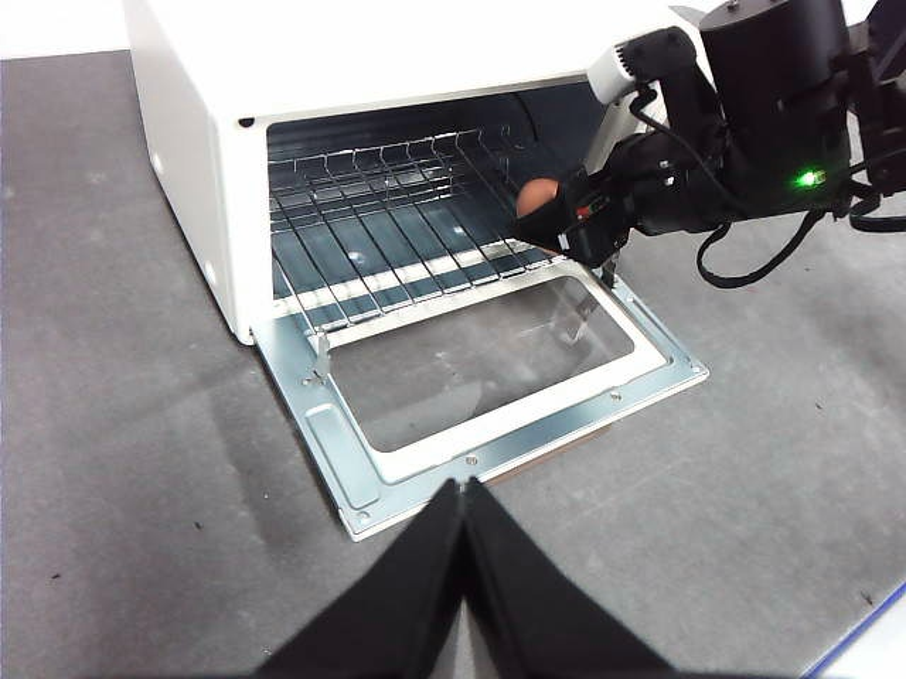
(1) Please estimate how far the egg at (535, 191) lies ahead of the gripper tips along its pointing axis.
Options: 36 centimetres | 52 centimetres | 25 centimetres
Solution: 36 centimetres
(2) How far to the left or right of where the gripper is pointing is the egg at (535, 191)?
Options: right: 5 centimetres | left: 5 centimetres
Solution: right: 5 centimetres
